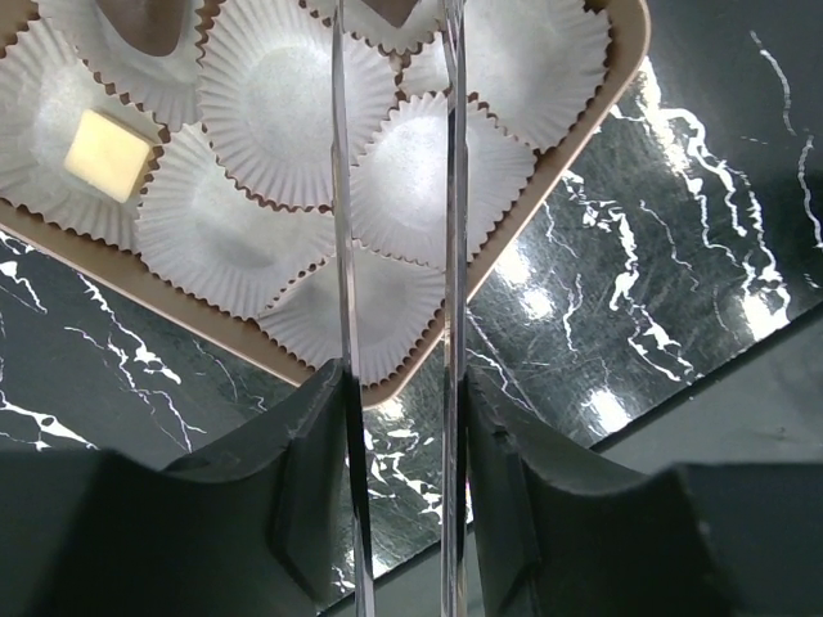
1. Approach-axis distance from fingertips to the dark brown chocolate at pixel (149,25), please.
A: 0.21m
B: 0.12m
B
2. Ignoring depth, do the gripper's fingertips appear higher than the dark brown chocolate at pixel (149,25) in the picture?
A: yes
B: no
B
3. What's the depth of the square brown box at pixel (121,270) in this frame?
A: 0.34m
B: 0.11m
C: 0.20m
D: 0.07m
C
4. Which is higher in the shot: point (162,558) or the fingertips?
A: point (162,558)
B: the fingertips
B
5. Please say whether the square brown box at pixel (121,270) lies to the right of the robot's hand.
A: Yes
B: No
B
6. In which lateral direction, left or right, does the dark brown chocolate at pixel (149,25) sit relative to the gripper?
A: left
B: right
A
